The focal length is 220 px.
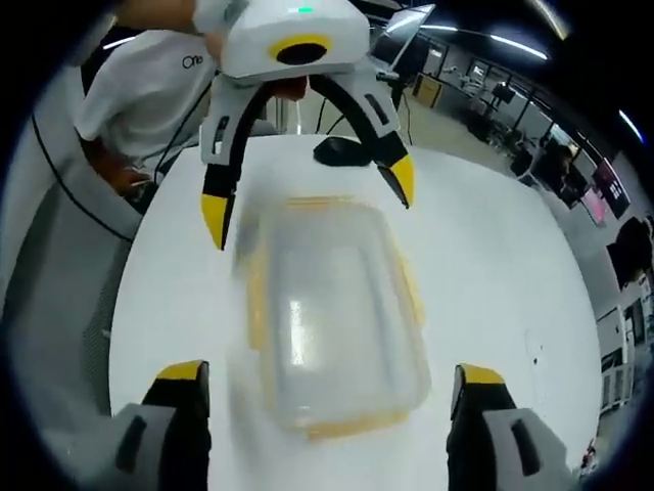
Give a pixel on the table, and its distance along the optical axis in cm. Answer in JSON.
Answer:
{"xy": [511, 266], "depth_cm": 27.9}

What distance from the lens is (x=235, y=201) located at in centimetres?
27.2

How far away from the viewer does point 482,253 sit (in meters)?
0.28

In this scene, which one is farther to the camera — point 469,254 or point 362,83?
point 469,254

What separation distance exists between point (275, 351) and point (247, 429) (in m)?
0.08

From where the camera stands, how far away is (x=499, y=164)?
7.742 feet

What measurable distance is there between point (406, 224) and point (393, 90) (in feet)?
1.79

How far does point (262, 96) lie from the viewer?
112 millimetres

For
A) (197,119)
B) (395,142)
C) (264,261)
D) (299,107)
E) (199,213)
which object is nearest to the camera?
(395,142)

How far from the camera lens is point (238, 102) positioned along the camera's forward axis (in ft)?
0.34

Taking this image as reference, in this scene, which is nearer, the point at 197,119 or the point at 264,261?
the point at 264,261

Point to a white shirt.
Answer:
(153,86)

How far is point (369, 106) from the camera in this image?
0.12 metres

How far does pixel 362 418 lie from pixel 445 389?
0.312 feet

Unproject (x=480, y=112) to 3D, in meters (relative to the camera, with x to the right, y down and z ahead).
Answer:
(3.116, -3.054, 2.751)

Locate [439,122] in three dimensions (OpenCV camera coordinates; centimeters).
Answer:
(187.7, -234.2, 270.9)

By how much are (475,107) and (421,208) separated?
188.76 inches

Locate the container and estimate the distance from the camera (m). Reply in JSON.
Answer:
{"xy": [333, 317], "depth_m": 0.207}

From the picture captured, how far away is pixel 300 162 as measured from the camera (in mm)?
333

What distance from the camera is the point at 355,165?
339mm
